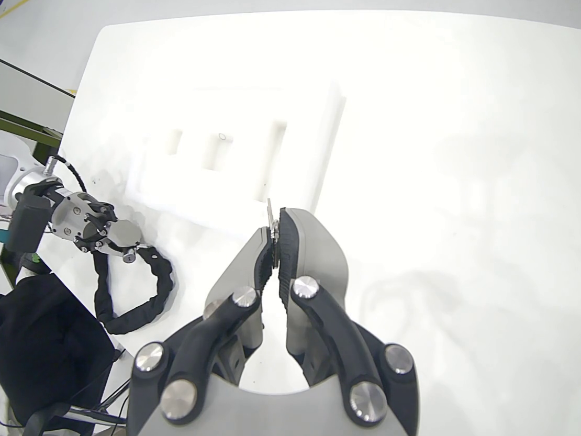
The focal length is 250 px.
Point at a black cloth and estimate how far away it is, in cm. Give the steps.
Pixel: (52, 347)
Endpoints: (32, 276), (64, 402)
Size in pixels = √((64 - 32)² + (402 - 276)²) = 130 px
True size ≈ 33.0 cm
Distance from the camera = focal length × true size / size in pixels = 250 × 33.0 / 130 = 63.5 cm
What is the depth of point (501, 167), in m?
0.23
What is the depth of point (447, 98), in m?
0.25
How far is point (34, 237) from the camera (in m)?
0.29
